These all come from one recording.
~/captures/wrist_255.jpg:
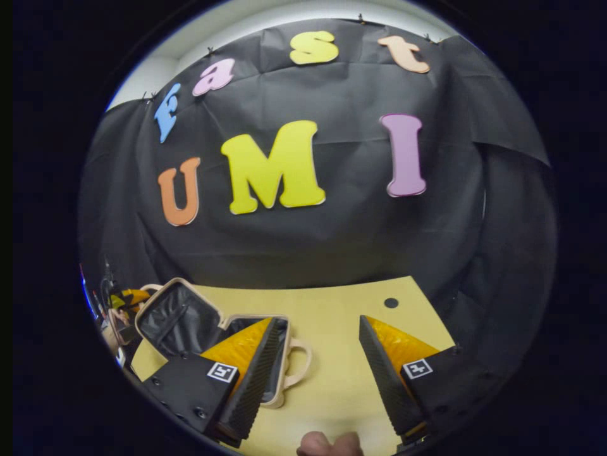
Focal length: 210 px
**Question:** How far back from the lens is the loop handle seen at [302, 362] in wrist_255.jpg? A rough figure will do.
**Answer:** 16 inches or so.

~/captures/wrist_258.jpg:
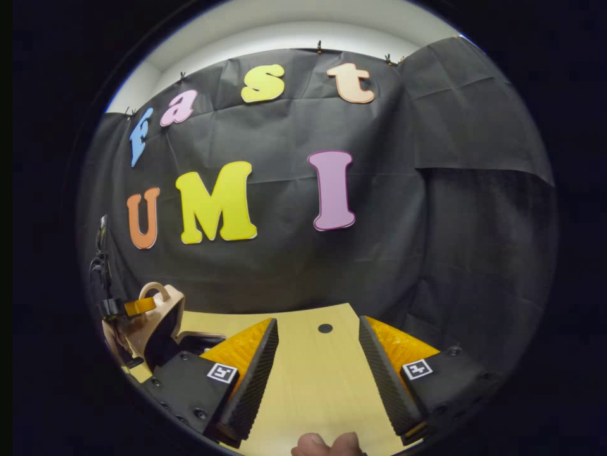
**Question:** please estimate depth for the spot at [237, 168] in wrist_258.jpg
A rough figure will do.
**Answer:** 27 inches.

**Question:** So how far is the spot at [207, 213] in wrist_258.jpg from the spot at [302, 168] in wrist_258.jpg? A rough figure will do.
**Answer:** Somewhere around 16 inches.

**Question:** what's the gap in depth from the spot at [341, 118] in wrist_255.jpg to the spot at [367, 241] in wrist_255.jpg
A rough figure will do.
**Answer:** About 5 inches.

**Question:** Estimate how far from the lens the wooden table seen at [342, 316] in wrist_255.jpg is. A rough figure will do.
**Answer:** Roughly 22 inches from the viewpoint.

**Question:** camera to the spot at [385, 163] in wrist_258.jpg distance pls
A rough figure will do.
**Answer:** Maybe 29 inches.

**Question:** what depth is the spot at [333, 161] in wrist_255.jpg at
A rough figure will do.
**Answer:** The depth is 24 inches.

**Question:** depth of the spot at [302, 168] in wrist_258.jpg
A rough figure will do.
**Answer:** Around 27 inches.

